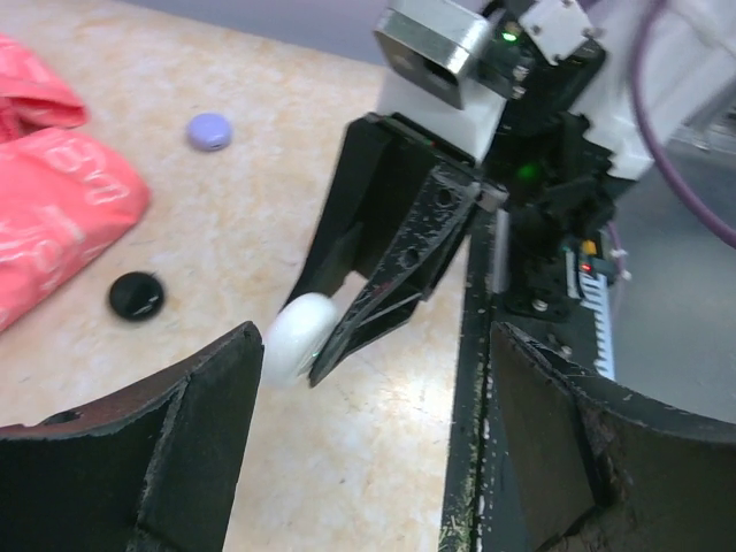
Does point [451, 142] appear closer to the camera than point [712, 240] in this picture? Write 1 for yes and 0 for no. Answer: 1
How far does the camera sit from point [616, 76]? Report lengths in m. Tell me briefly. Answer: Seen from the camera, point [616, 76] lies at a depth of 0.295 metres.
Depth estimate for point [664, 215], please. Report lengths in m. Tell me briefly. Answer: Relative to the camera, point [664, 215] sits at a depth of 0.572 metres.
How far back from the lens is point [323, 48]? Report lengths in m. Tell me briefly. Answer: The depth of point [323, 48] is 0.651 metres.
I'm trying to figure out if point [243, 104] or point [106, 208] is closer to the camera. Which? Tell me briefly. Answer: Looking at point [243, 104] and point [106, 208], the camera sits closer to point [106, 208].
